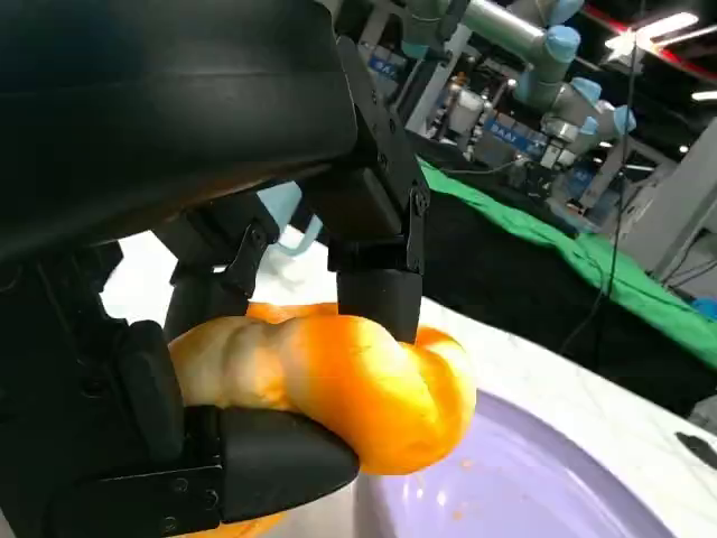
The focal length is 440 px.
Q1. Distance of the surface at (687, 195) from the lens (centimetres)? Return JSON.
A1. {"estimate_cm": 135.4}

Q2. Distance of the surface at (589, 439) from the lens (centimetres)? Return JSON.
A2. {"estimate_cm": 37.7}

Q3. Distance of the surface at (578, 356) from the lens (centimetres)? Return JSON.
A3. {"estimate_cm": 76.4}

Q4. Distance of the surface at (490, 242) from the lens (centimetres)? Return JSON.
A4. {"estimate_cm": 73.1}

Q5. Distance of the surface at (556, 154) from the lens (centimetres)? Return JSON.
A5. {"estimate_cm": 109.2}

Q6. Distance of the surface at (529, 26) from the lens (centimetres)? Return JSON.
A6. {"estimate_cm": 101.8}

